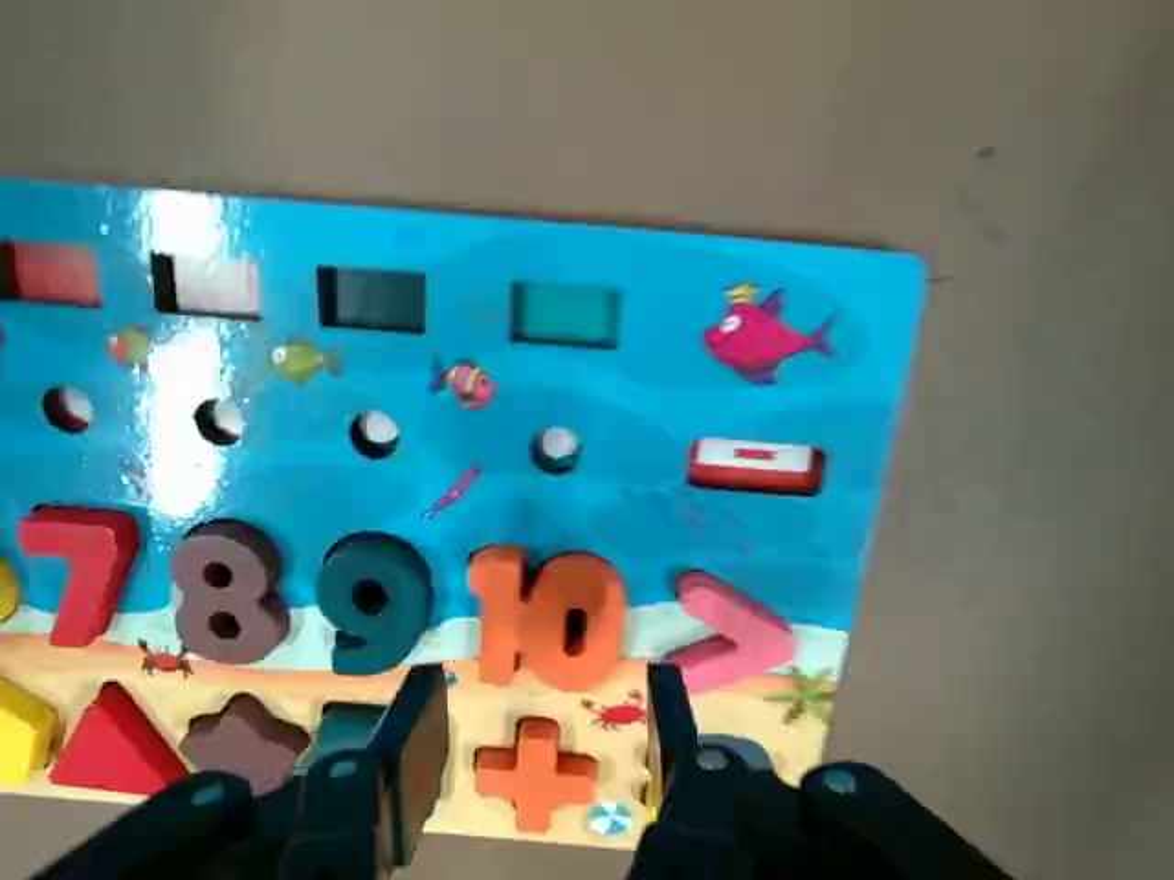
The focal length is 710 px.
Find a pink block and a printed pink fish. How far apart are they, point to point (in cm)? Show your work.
Pink block: at (753, 642), depth ≈ 19.3 cm
Printed pink fish: at (470, 384), depth ≈ 18.3 cm
Offset in the image plane ≈ 10.3 cm
Depth offset = 19.3 - 18.3 = 1.0 cm
Total distance = √(offset in the image plane² + depth offset²) = √(10.3² + 1.0²) = 10.3 cm
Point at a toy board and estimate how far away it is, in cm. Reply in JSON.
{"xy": [332, 448], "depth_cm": 19.0}
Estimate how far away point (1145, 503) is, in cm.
18.6
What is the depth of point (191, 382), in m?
0.186
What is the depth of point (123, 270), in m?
0.178
